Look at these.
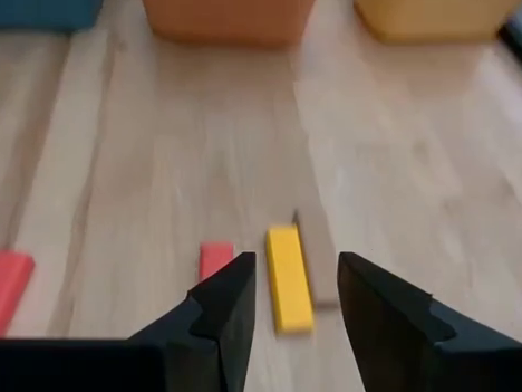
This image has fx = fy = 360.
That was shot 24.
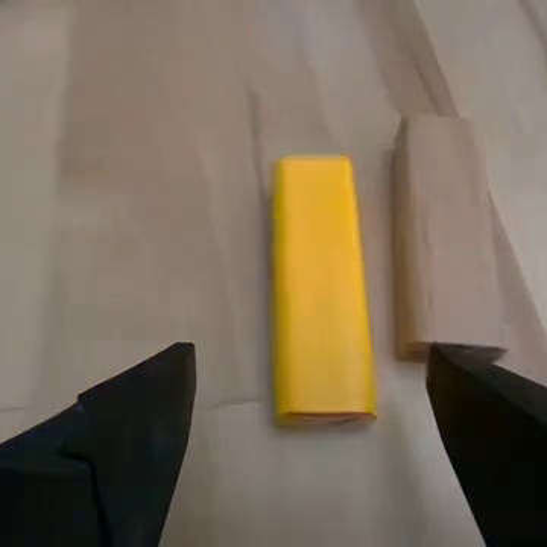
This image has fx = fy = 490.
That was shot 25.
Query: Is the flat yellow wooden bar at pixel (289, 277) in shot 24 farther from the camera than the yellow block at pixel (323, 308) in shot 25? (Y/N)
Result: Y.
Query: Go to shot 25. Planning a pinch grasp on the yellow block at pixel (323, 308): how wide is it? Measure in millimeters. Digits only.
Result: 24
